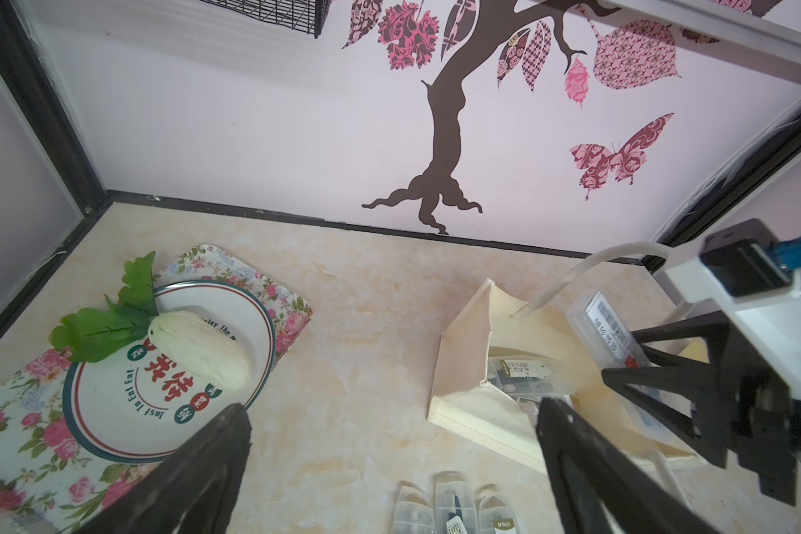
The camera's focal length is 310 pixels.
- Should a centred tool travel away from or towards the right side of the frame to grab the floral tray at (39, 489)?
= away from
- Suppose a robot must pull the floral tray at (39, 489), not push it, so it lines up with the image centre. Which side of the floral tray at (39, 489) should the gripper hold, left or right?
= right
